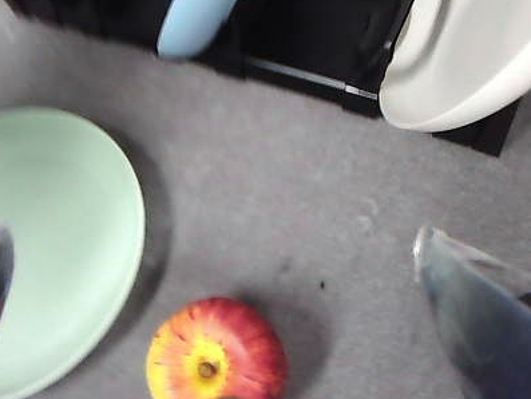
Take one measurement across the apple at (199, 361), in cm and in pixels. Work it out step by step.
Physical size ≈ 6.9 cm
Endpoints: (146, 370), (282, 348)
Size in pixels = √((282 - 146)² + (370 - 348)²) = 138 px
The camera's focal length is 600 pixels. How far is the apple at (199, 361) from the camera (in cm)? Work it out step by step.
Depth = focal length × physical size / size in pixels = 600 × 6.9 / 138 = 30.0 cm
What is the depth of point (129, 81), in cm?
46.8
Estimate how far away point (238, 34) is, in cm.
41.0
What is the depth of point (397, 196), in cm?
38.0
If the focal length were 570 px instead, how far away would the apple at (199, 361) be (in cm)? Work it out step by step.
Depth = focal length × physical size / size in pixels = 570 × 6.9 / 138 = 28.5 cm
